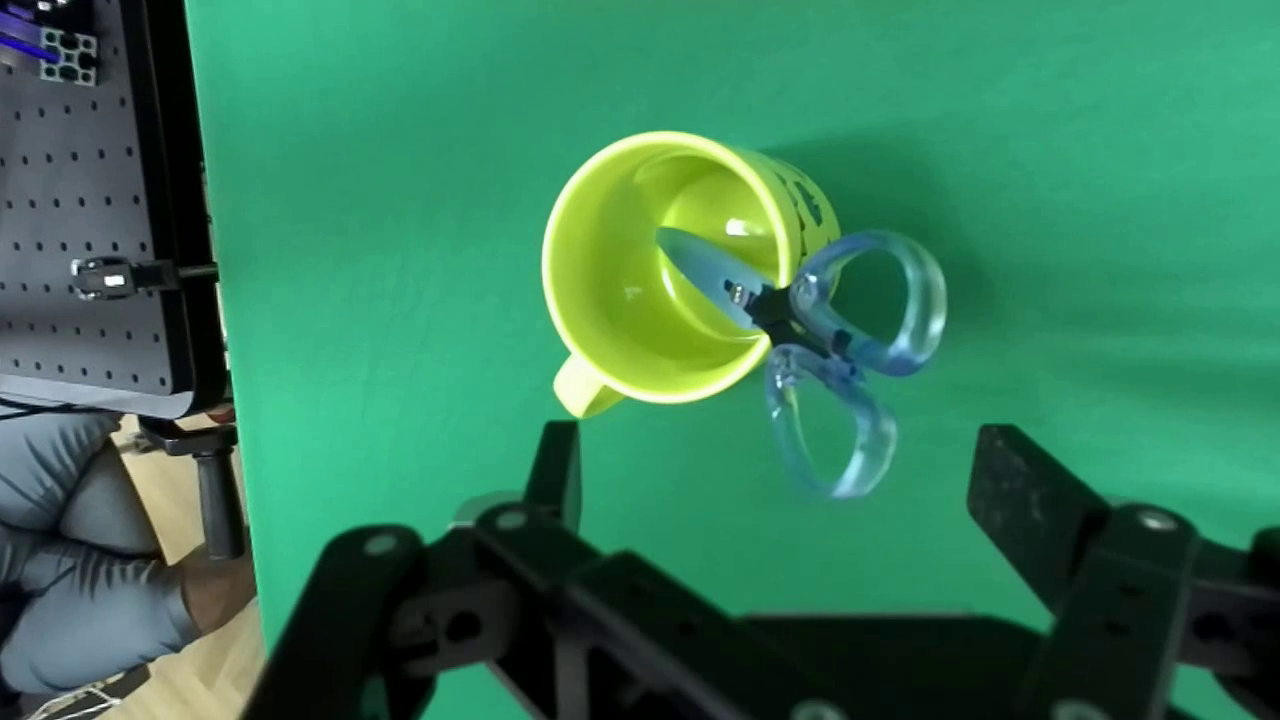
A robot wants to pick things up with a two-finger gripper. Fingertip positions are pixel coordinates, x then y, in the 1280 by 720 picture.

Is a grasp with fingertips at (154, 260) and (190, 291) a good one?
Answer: No

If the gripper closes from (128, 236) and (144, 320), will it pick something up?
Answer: Yes

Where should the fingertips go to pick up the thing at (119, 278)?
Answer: [[130, 250], [141, 306]]

